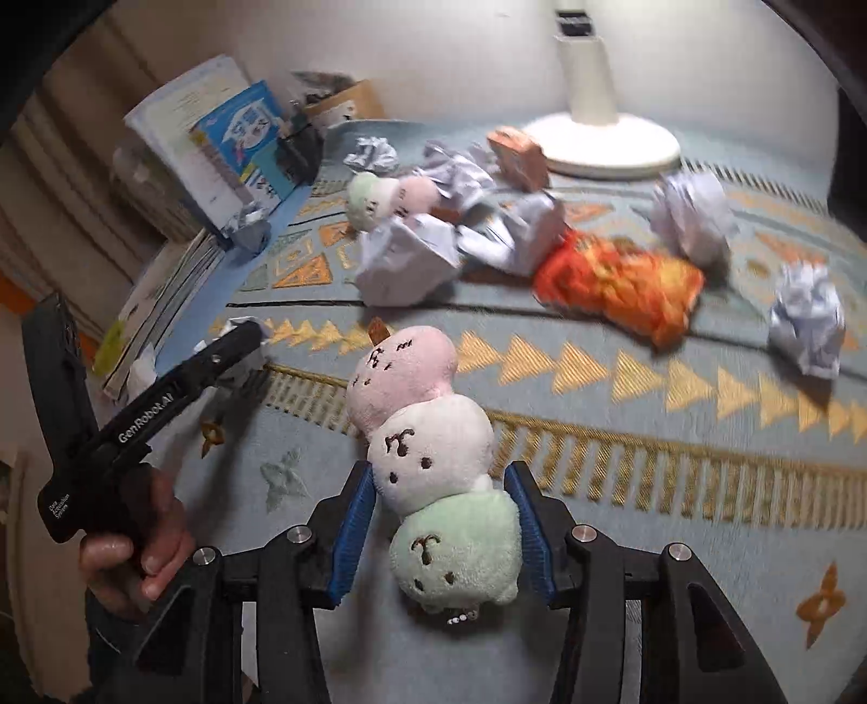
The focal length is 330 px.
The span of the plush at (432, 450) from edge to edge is 4 cm.
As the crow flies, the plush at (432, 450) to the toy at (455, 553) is 3 cm.
